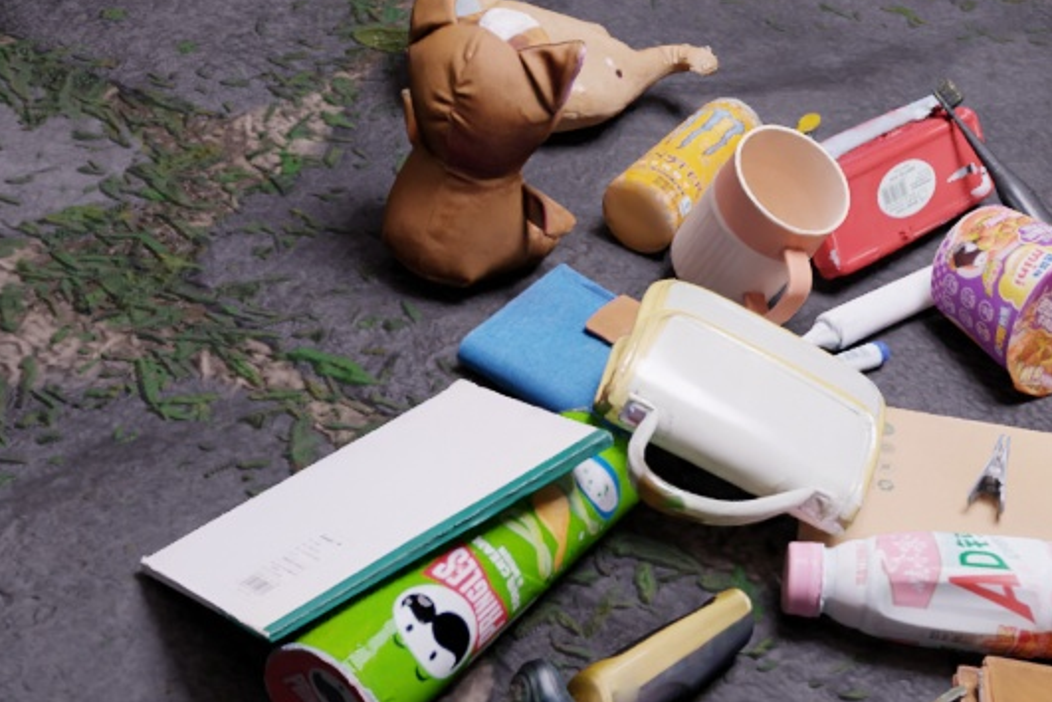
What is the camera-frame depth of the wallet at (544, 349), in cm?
112.9
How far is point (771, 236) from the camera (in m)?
1.147
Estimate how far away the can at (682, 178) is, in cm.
128.8
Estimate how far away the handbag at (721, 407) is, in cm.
102.3
